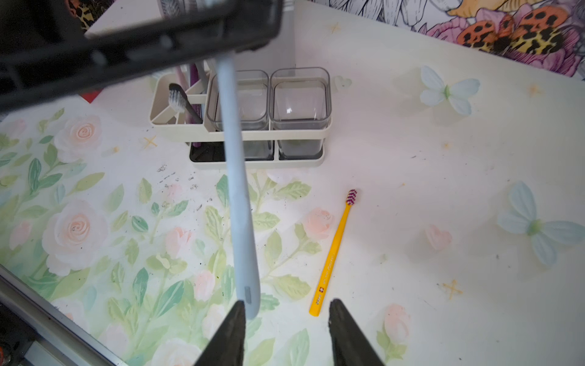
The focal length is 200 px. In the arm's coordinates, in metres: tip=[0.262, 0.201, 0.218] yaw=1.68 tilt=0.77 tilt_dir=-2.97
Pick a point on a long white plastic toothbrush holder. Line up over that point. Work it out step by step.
Long white plastic toothbrush holder: pixel (266, 134)
Going straight down, the gripper lands at: (298, 276)
Error right in the picture ≈ -0.036 m
Error up in the picture ≈ 0.161 m
Picture right, in the arm's axes = (cos(yaw), sin(yaw)) = (cos(1.68), sin(1.68)) = (-0.109, 0.994)
Picture up, in the arm's axes = (-sin(yaw), cos(yaw)) = (-0.994, -0.109)
Move = error right × picture right + error up × picture up = -0.036 × (-0.109, 0.994) + 0.161 × (-0.994, -0.109) = (-0.156, -0.053) m
Goal = tip + move = (0.262, 0.201) + (-0.156, -0.053) = (0.106, 0.148) m
Length of the move = √((-0.156)² + (-0.053)²) = 0.165 m
Lined up to begin with (within 0.02 m)? 0.165 ≥ 0.02, so no
